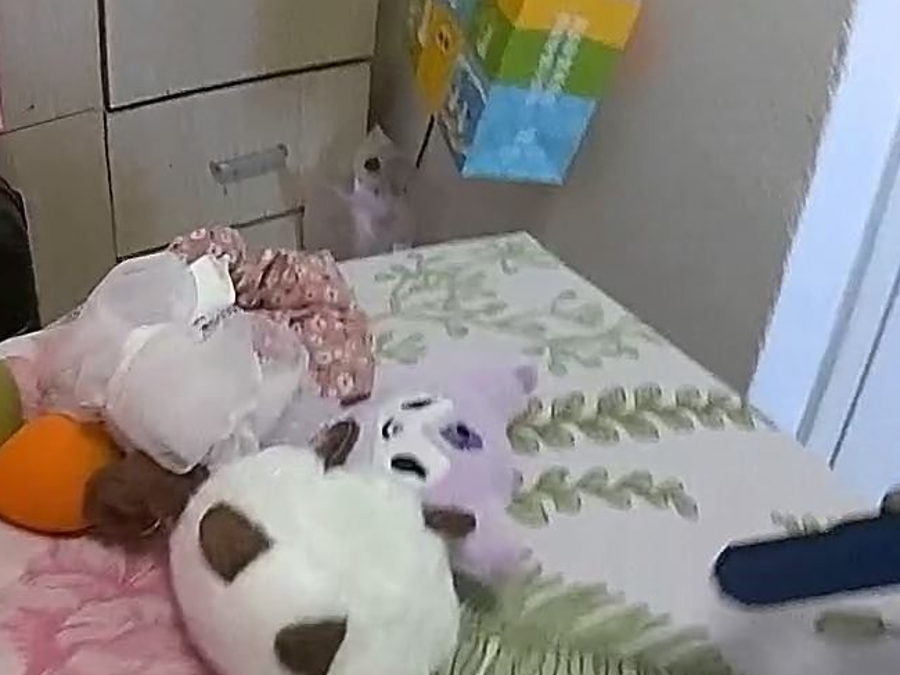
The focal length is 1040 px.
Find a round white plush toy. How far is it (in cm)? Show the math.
Position in the image: (313, 580)
Endpoints: (181, 515), (439, 664)
Apparent size = sqrt((439 - 181)^2 + (664 - 515)^2) = 298 px
Actual size: about 8.0 cm
Distance = focal length * actual size / apparent size = 1040 * 8.0 / 298 = 27.9 cm
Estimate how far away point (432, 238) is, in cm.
122.4
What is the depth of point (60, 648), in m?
0.30
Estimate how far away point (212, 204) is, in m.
1.18
